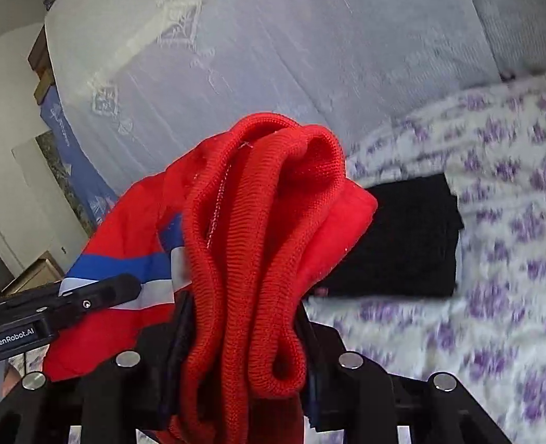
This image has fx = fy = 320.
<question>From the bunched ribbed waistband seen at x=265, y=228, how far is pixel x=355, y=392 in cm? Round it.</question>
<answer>5</answer>
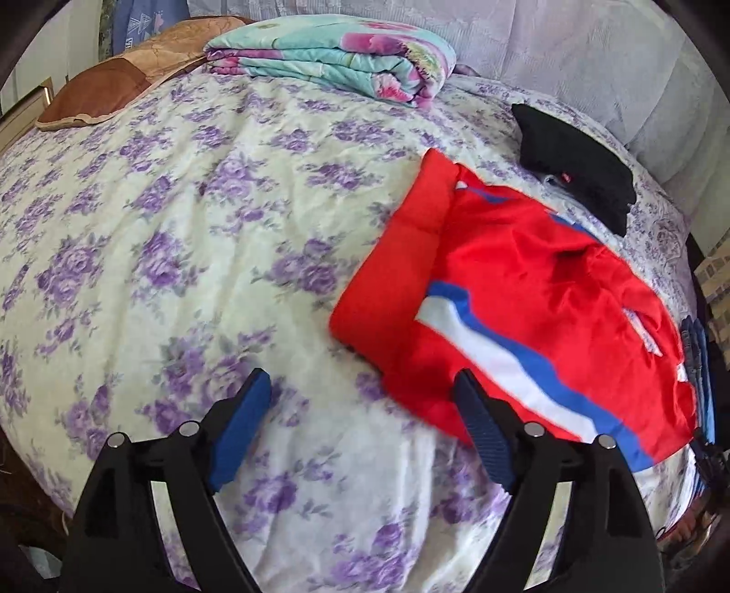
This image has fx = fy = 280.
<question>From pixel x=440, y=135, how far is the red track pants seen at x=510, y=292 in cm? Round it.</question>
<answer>28</answer>
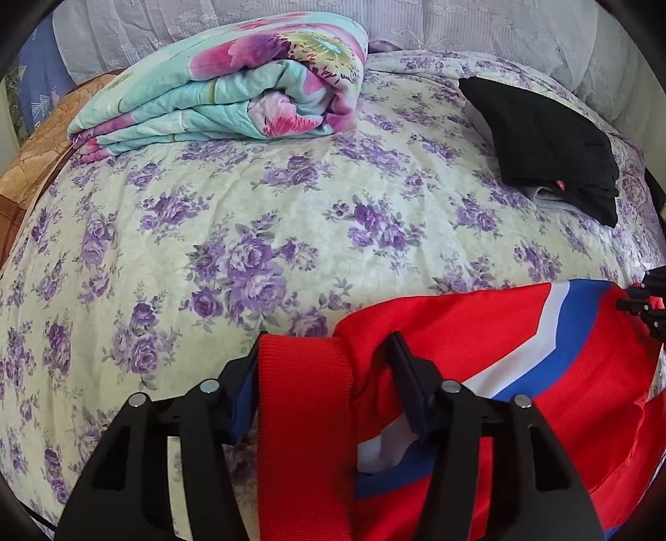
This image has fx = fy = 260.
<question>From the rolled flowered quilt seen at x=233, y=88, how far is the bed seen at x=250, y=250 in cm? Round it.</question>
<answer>17</answer>
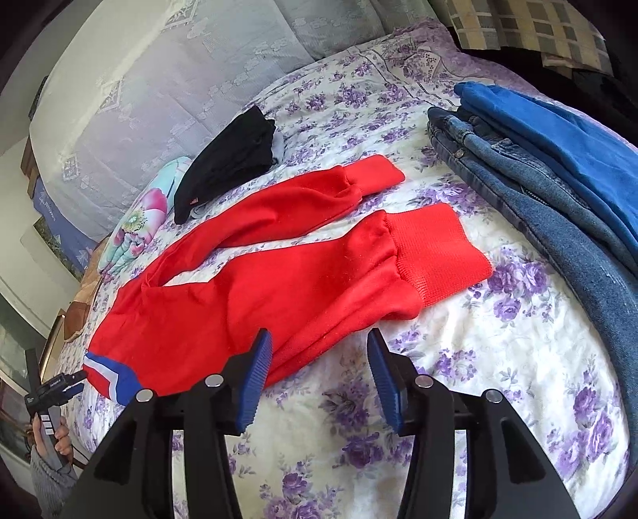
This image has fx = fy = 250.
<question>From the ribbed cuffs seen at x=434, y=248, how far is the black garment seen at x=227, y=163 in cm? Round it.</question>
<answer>44</answer>
